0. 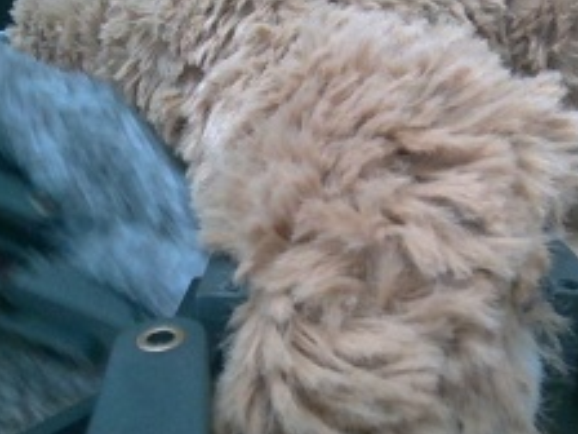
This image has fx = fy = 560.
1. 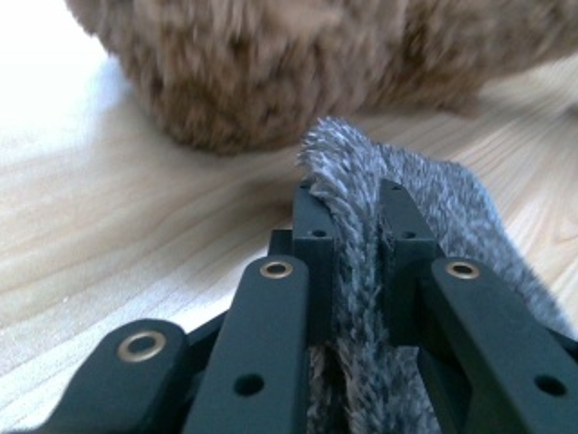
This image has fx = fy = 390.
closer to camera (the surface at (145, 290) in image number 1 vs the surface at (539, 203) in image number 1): The surface at (145, 290) in image number 1
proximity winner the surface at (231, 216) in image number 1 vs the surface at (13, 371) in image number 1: The surface at (13, 371) in image number 1
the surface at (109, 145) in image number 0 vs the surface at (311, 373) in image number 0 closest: The surface at (311, 373) in image number 0
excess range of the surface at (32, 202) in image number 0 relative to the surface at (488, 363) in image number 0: 2.7 inches
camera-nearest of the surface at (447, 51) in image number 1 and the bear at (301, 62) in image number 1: The bear at (301, 62) in image number 1
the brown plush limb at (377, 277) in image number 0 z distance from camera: 2.8 inches
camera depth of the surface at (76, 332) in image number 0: 4.9 inches
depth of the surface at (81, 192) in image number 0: 5.4 inches
